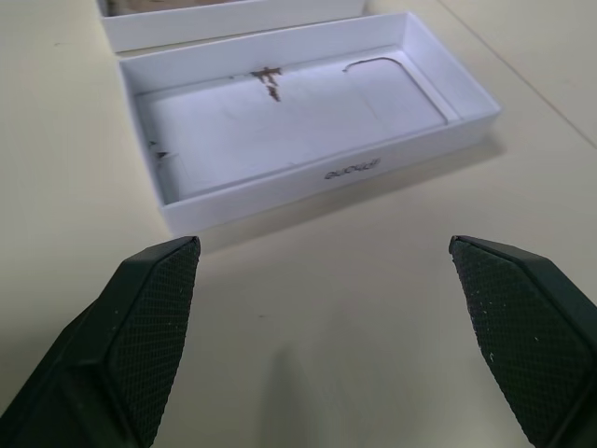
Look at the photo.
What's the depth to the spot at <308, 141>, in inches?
8.6 inches.
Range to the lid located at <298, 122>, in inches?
8.9 inches.
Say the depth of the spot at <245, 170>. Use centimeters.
20.3 centimeters.
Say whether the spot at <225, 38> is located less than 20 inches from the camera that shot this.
Yes.
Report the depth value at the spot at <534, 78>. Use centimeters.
27.5 centimeters.
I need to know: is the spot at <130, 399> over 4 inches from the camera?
No.
